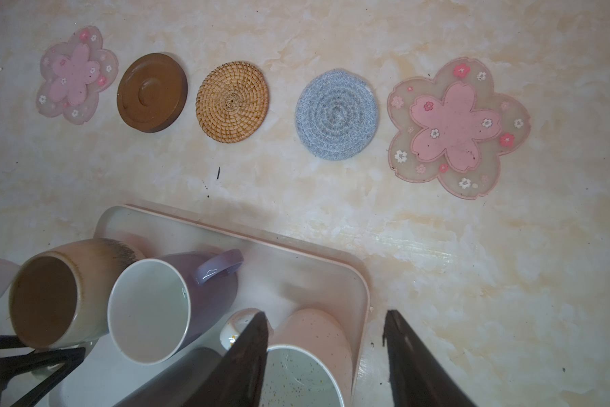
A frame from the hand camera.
You point straight at the pink flower coaster seen at (462, 124) after moving 16 cm right and 4 cm up.
You point straight at the grey-blue knitted coaster seen at (337, 104) after moving 2 cm right and 5 cm up.
You point straight at the rattan coaster seen at (233, 93) after moving 12 cm left and 6 cm up.
The remaining forward travel before the fingers are even with the tray seen at (289, 280) is 14 cm.
Ignoring sideways offset, the rattan coaster seen at (233, 93) is ahead of the fingertips along the gripper's axis by 28 cm.
To line the gripper up with the beige cup seen at (63, 283), it needs to move 25 cm left.
The off-center distance of the tray seen at (289, 280) from the gripper centerline is 4 cm left.
